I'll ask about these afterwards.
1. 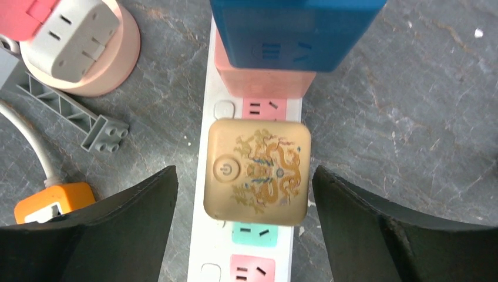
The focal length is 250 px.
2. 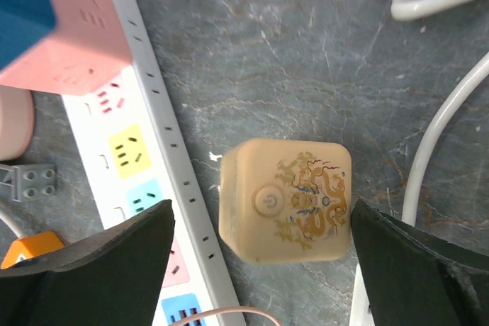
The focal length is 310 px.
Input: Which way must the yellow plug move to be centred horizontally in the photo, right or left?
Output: Right
